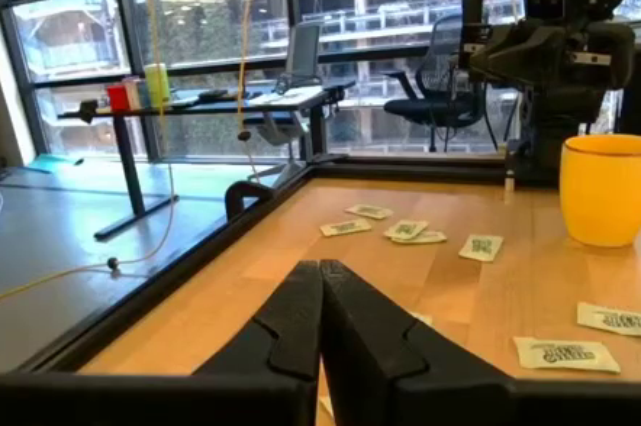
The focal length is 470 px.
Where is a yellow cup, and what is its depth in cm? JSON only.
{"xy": [614, 189], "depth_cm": 45.7}
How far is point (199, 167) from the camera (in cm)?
387.4
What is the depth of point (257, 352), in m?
0.064
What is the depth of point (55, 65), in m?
4.263
